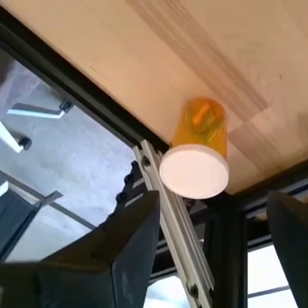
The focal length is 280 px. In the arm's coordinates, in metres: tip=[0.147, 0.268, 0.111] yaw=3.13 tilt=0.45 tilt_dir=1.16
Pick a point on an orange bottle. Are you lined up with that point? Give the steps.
Orange bottle: pixel (196, 154)
Spot straight below the gripper: (239, 63)
Gap right in the picture: about -0.019 m
Gap up in the picture: about -0.028 m
Picture right, in the arm's axes = (cos(yaw), sin(yaw)) = (cos(3.13), sin(3.13)) = (-1.000, 0.012)
Picture up, in the arm's axes = (-sin(yaw), cos(yaw)) = (-0.012, -1.000)
Move = gap right * picture right + gap up * picture up = -0.019 * (-1.000, 0.012) + (-0.028) * (-0.012, -1.000) = (0.019, 0.028) m
New position = tip + move = (0.147, 0.268) + (0.019, 0.028) = (0.166, 0.296) m
Length of the move = sqrt(0.019^2 + 0.028^2) = 0.034 m
Lined up (within 0.02 m)? 0.034 >= 0.02, so no
